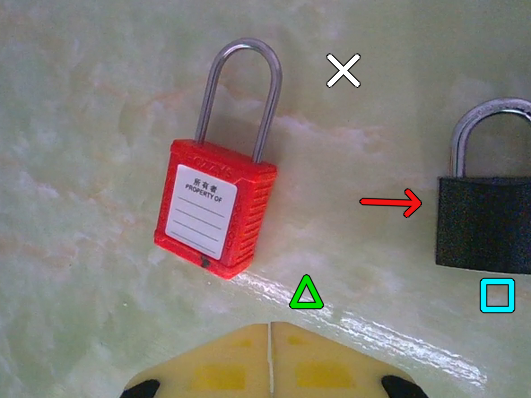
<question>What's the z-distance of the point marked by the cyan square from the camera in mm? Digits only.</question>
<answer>114</answer>
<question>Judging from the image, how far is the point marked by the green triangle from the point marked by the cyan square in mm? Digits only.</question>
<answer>66</answer>
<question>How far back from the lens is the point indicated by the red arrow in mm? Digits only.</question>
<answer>120</answer>
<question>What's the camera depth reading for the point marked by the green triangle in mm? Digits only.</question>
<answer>142</answer>
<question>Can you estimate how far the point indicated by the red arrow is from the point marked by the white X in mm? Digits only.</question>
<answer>53</answer>
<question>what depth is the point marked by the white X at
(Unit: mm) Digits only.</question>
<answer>124</answer>
